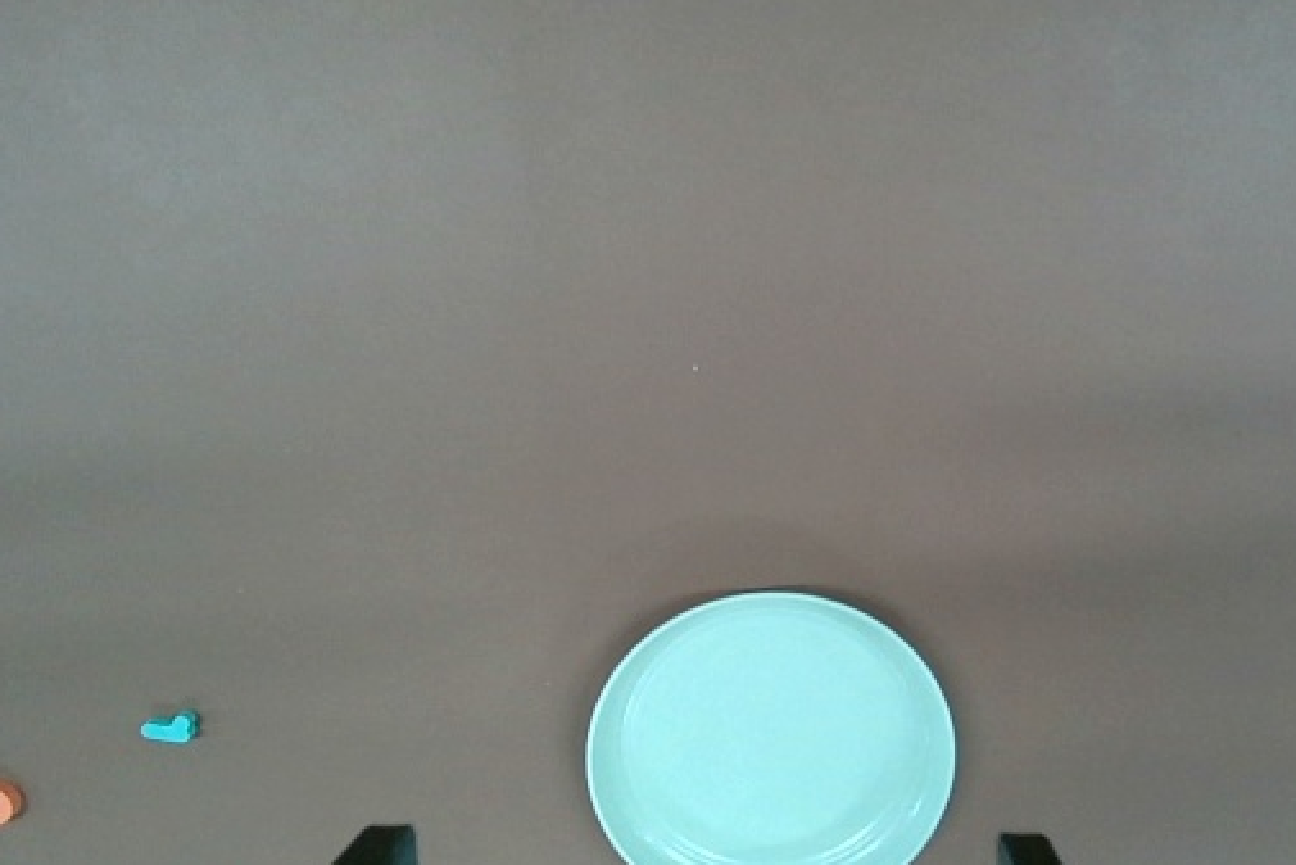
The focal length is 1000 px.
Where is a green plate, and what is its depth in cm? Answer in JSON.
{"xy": [771, 758], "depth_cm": 55.4}
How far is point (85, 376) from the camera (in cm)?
49.1
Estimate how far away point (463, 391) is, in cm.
49.9
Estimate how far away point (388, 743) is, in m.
0.549
